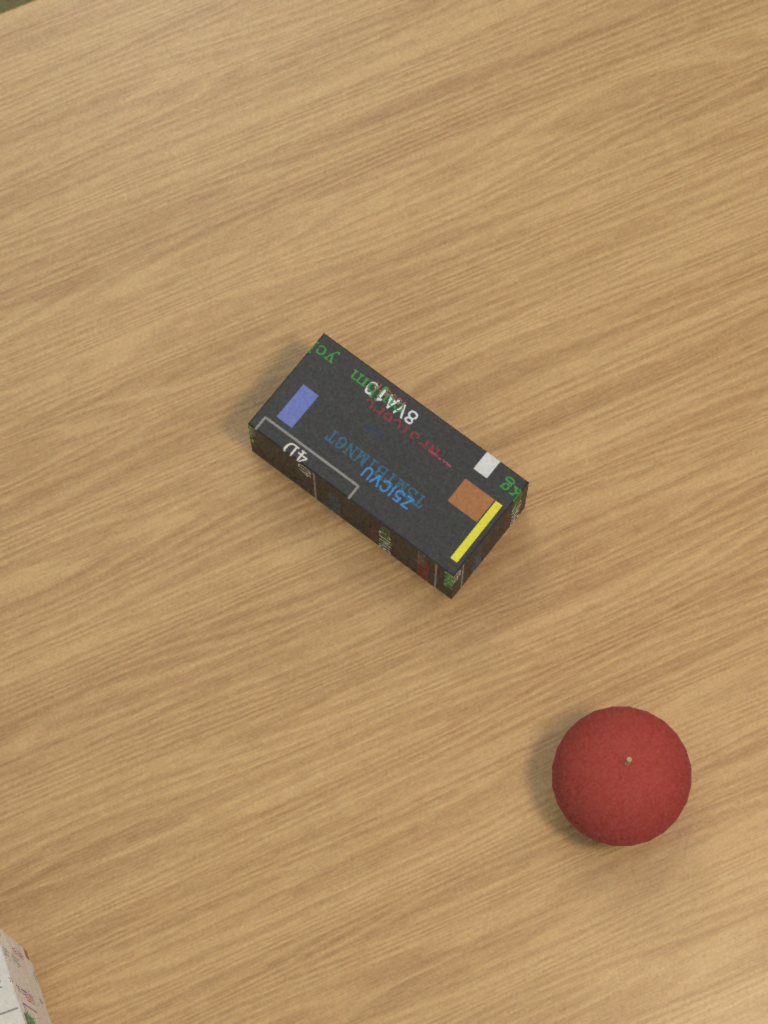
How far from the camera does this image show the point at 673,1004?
48.32 inches

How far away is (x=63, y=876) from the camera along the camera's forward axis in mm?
1248

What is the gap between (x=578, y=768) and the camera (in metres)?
1.205

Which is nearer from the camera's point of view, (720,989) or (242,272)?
(720,989)

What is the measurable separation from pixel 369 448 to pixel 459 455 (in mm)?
47

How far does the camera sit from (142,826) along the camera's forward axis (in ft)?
4.118

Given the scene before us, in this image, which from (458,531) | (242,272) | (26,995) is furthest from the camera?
(242,272)

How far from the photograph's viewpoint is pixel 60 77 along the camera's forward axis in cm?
138.3

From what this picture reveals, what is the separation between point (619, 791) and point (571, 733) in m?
0.043

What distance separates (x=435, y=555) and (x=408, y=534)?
18mm

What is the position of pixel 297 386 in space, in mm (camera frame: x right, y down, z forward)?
(-46, -66, 1277)

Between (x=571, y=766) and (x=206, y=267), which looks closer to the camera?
(x=571, y=766)

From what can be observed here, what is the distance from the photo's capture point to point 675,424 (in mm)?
1320

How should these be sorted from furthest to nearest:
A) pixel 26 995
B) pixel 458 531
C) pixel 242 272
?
1. pixel 242 272
2. pixel 458 531
3. pixel 26 995

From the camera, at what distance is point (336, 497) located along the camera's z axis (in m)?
1.274

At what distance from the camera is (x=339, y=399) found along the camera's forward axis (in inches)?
50.18

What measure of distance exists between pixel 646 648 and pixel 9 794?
0.344m

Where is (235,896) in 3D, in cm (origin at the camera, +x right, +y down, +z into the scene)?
(-7.7, 19.8, 124.4)

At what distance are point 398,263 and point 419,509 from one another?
166mm

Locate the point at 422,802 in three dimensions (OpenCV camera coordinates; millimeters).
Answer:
(20, 151, 1258)

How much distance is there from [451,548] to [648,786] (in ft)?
0.528

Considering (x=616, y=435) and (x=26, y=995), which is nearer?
(x=26, y=995)

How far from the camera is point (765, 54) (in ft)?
4.546
